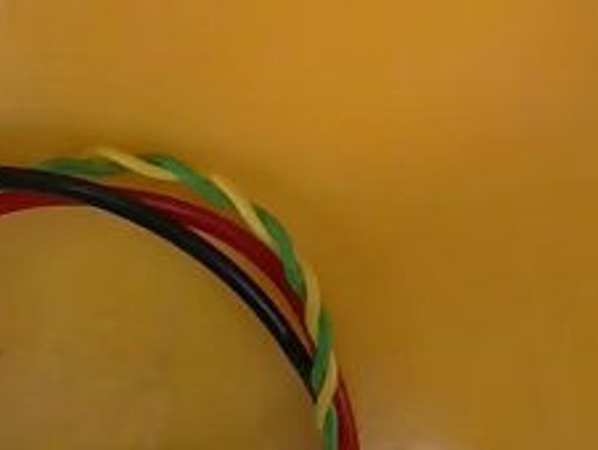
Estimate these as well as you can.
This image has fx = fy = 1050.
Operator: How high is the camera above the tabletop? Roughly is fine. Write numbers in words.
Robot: Eight centimetres.
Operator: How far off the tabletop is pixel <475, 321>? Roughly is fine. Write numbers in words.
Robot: Zero centimetres.
